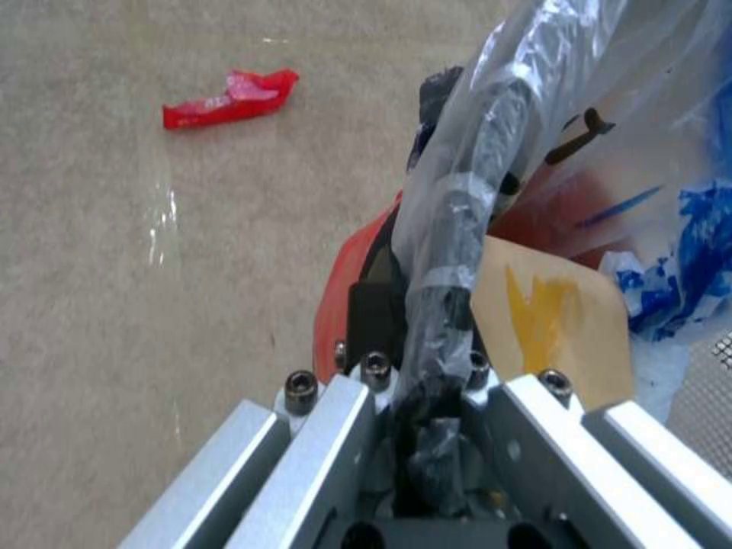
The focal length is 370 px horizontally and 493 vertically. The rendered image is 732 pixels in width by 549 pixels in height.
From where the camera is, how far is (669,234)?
0.616ft

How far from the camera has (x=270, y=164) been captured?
2.028ft

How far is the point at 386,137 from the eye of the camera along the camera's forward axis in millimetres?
731

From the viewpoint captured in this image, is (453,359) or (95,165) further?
(95,165)

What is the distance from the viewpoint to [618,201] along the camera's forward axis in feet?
0.651

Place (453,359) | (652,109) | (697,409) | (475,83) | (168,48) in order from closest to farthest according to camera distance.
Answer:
1. (453,359)
2. (475,83)
3. (652,109)
4. (168,48)
5. (697,409)

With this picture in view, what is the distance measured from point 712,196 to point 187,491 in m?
0.220

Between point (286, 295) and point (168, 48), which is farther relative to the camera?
point (168, 48)

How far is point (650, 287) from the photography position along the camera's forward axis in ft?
0.629

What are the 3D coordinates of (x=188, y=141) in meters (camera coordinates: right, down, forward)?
(-0.277, -0.156, 0.583)

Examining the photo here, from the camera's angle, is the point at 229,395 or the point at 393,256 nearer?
the point at 393,256

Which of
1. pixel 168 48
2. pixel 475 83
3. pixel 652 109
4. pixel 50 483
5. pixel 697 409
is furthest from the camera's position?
pixel 697 409

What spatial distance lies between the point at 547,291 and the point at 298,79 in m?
0.641

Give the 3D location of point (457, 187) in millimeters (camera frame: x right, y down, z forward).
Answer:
(25, -18, 102)

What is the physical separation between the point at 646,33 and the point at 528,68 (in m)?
0.069

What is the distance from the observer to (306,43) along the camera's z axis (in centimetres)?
76.3

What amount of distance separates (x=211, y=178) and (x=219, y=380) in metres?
0.242

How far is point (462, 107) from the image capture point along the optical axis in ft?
0.382

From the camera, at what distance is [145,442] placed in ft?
1.355

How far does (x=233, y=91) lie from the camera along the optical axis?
0.610m

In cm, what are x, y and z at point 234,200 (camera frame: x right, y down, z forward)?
(-19.9, -8.4, 56.8)

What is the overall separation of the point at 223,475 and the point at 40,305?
505mm

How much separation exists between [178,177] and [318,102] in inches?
11.06
